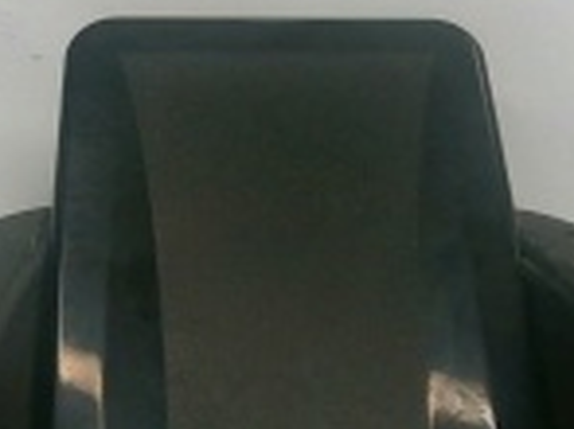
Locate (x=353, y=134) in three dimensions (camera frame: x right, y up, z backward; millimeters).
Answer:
(7, 8, -93)

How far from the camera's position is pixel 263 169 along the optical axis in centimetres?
8.9

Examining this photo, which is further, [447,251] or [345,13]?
[345,13]

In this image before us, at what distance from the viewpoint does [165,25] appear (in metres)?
0.099

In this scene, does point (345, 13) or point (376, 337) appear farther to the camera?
point (345, 13)

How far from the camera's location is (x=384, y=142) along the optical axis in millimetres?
93

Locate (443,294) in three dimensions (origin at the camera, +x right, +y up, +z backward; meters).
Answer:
(0.015, -0.008, -0.084)

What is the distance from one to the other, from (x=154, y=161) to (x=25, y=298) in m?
0.020

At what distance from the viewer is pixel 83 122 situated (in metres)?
0.092

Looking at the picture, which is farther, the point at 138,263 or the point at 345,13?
the point at 345,13

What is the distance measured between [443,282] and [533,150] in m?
0.057

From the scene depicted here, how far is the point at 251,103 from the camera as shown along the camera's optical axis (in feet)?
0.307

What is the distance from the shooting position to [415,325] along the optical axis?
0.267ft

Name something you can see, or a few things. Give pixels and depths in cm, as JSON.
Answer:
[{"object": "black eraser", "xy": [267, 384], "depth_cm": 7.7}]

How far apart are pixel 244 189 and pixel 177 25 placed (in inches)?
0.93

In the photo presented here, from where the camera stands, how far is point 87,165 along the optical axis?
0.089 meters

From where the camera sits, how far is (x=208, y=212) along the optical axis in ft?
0.283
